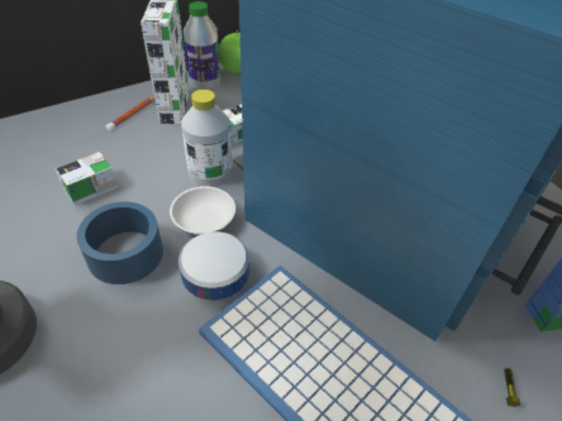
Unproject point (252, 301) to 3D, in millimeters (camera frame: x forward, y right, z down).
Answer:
(548, -33, 106)

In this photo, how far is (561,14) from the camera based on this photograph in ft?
1.053

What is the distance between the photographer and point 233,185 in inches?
27.82

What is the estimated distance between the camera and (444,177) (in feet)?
1.337

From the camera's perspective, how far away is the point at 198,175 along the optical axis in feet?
2.256

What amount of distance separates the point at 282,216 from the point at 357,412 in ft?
0.800

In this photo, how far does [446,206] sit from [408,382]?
0.631ft

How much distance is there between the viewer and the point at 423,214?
0.445 m

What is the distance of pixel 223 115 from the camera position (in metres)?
0.651

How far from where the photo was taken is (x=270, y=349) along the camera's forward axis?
0.506 meters

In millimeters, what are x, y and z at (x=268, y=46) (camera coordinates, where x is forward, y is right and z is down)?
(452, -11, -154)

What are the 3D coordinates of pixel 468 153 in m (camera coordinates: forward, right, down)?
(0.380, 0.148, -0.045)

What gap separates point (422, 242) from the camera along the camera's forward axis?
18.36 inches

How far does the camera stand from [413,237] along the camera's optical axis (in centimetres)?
47.0
